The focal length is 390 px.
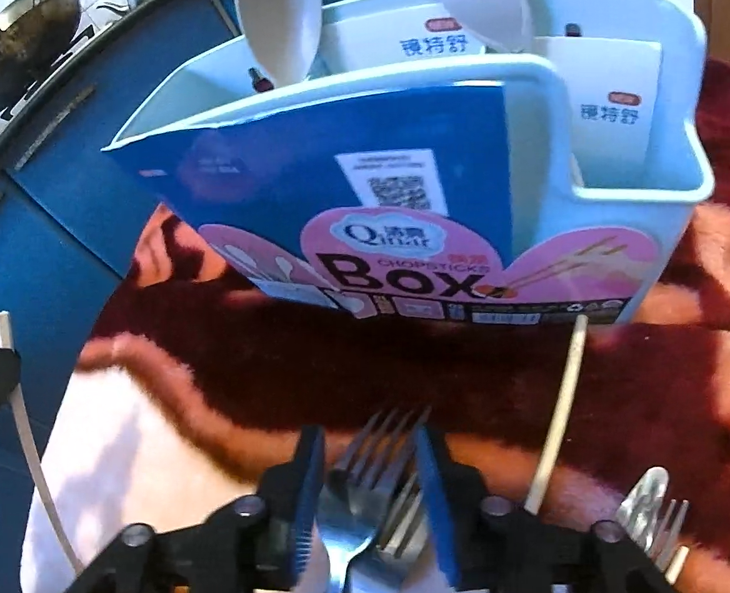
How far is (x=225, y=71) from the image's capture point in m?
0.14

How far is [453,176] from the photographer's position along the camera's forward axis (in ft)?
0.25

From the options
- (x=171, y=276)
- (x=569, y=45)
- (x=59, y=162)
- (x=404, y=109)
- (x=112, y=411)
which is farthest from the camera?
(x=59, y=162)

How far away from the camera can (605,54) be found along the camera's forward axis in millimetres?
87

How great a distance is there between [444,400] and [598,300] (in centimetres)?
6.6

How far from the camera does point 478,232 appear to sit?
9.1 cm

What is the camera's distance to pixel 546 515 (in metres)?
0.10

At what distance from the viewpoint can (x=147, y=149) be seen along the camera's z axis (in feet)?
0.30

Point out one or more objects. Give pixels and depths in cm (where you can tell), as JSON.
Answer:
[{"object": "white spoon", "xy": [278, 7]}, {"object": "box", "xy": [640, 115], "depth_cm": 9.9}, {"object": "loose chopstick", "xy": [557, 415], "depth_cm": 11.0}]

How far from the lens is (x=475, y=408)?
0.13 m

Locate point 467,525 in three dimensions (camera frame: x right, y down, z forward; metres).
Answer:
(0.022, 0.048, 0.069)

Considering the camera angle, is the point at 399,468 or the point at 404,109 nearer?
the point at 404,109

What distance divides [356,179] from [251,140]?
2.5cm

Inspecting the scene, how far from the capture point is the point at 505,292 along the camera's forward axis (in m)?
0.12

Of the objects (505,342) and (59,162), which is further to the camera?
(59,162)

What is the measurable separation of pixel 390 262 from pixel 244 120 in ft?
0.20

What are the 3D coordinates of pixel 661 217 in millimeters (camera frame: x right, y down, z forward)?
(76, -23, 76)

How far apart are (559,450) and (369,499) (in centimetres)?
6.6
